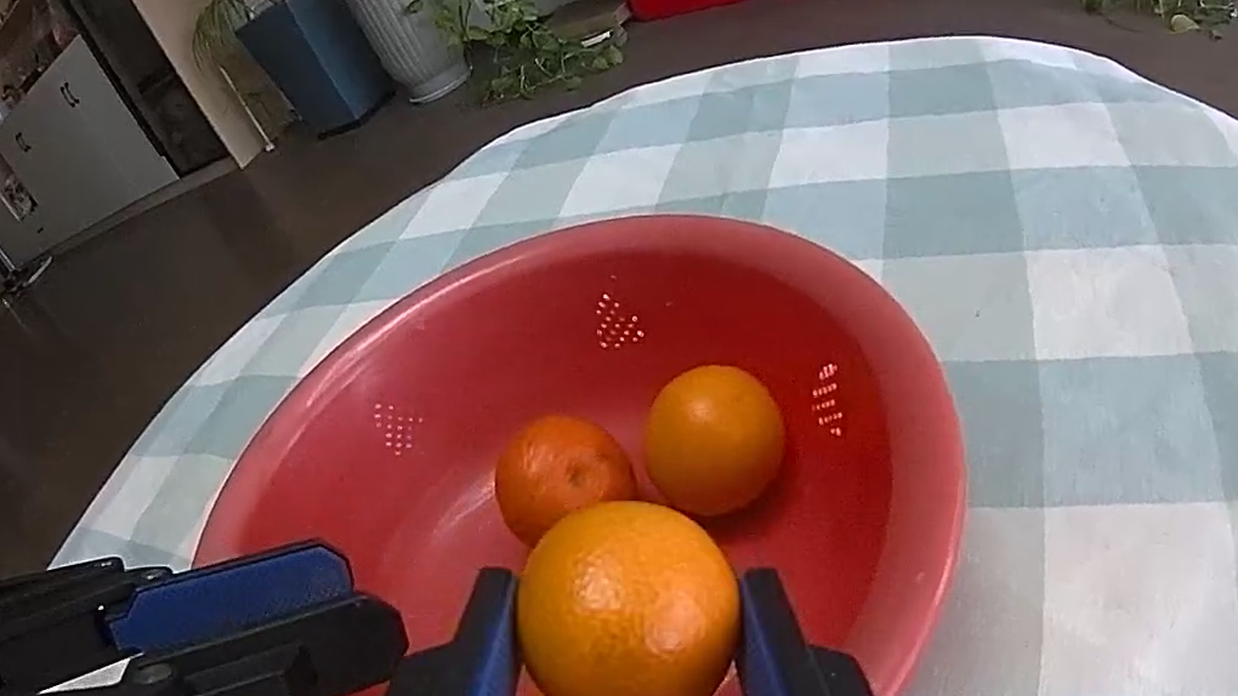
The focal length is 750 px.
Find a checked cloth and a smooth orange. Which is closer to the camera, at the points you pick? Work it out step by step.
Checked cloth: pixel (1185, 377), depth ≈ 17.4 cm
Smooth orange: pixel (625, 602), depth ≈ 10.4 cm
Comparison: 10.4 < 17.4
Closer: smooth orange
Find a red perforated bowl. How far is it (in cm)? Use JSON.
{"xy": [376, 460], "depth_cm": 23.2}
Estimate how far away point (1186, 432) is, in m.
0.164
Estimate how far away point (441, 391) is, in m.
0.241
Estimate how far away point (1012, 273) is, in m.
0.228
